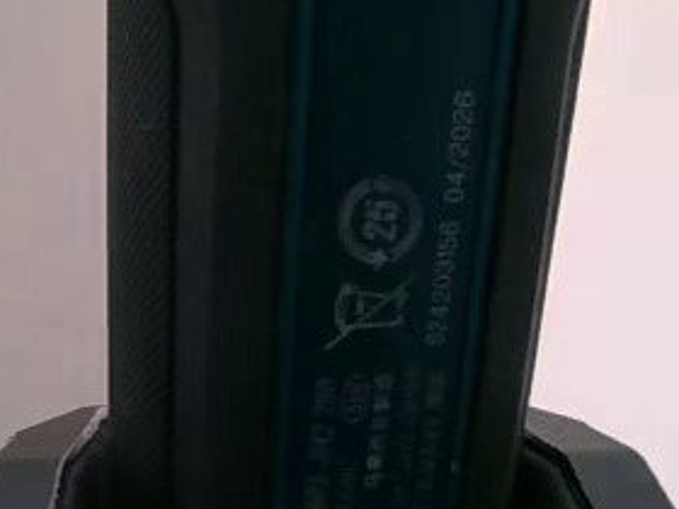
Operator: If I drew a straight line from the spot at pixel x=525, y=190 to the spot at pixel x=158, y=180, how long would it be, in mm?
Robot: Roughly 25 mm
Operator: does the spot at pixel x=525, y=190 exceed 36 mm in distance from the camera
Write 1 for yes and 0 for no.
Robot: 1
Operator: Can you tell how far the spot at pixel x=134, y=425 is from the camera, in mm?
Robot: Roughly 72 mm
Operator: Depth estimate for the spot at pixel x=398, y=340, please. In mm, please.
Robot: Roughly 66 mm
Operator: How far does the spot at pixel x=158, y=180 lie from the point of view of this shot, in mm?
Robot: Roughly 67 mm
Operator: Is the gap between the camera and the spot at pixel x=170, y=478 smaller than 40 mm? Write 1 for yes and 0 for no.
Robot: 0
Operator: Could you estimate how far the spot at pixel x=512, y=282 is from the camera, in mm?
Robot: Roughly 69 mm
